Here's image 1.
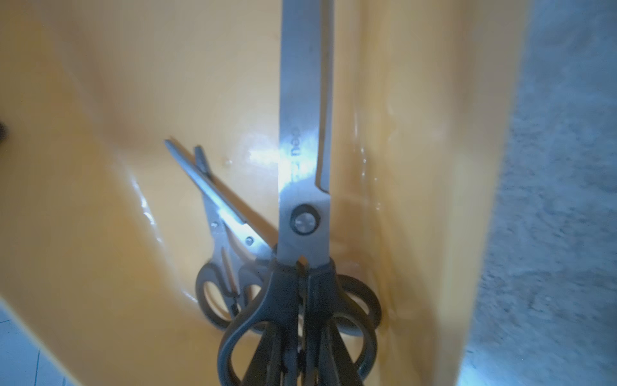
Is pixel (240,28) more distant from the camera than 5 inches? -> No
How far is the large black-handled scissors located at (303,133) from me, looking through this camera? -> 2.7 inches
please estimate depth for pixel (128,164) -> 5.3 inches
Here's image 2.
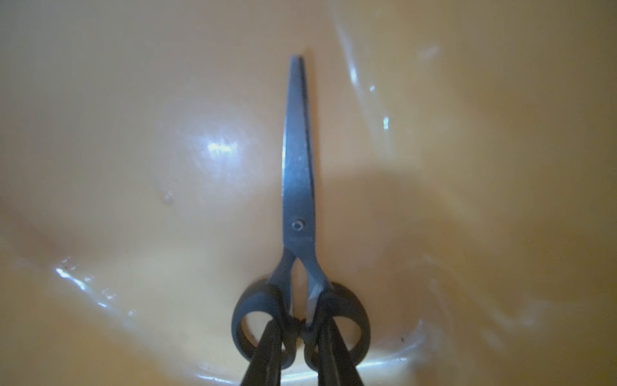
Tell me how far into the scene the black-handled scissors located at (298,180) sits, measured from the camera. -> 2.9 inches
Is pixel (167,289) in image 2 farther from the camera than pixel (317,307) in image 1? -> Yes
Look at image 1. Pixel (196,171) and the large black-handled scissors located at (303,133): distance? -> 2.9 inches
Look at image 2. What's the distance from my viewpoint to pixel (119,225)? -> 3.5 inches
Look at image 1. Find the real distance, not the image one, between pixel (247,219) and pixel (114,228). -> 3.5 inches
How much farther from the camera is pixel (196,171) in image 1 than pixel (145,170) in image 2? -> 1.5 inches
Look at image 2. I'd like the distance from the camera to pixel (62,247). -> 3.6 inches
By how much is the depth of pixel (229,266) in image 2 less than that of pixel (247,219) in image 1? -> 1.1 inches
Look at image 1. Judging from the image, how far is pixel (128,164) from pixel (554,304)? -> 9.0 inches
